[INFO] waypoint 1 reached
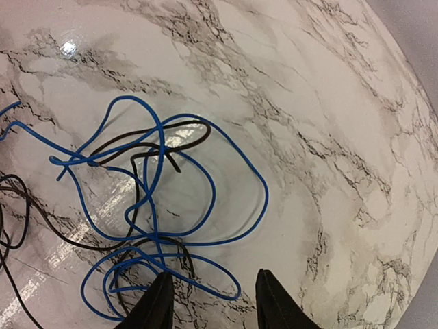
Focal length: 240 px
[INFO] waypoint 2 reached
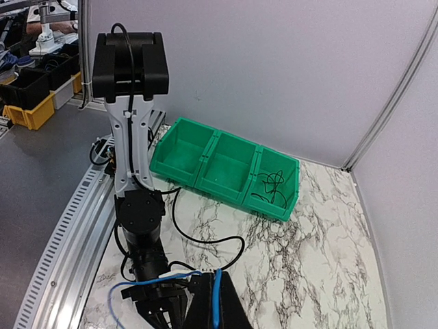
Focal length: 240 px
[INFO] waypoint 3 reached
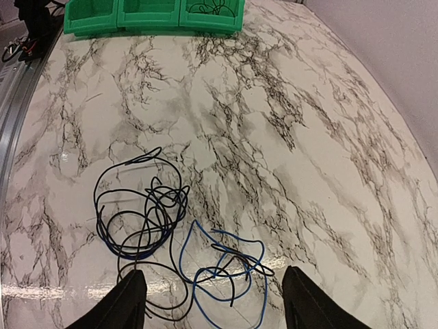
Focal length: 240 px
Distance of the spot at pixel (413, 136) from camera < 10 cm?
No

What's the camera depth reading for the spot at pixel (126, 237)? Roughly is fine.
22 cm

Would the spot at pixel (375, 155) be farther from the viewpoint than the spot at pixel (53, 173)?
Yes

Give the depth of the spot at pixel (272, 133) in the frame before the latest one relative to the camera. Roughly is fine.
80 cm

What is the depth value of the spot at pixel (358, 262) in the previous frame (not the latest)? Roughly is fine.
52 cm

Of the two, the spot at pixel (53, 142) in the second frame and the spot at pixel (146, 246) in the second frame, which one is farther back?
The spot at pixel (53, 142) in the second frame

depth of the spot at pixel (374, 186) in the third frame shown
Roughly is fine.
29 cm

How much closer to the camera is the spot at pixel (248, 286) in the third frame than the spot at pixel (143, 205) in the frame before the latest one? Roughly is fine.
9 cm

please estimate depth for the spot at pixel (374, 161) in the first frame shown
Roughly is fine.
18 cm

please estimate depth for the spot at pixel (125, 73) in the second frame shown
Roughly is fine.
26 cm

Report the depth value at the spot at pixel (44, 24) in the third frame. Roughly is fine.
36 cm

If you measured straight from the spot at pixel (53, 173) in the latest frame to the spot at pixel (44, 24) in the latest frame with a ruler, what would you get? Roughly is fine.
38 cm

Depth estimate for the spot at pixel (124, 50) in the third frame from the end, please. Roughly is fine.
13 cm

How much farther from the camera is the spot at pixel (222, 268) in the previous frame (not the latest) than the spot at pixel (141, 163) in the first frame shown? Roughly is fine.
32 cm

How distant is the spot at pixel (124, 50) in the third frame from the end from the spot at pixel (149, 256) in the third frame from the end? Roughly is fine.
13 cm

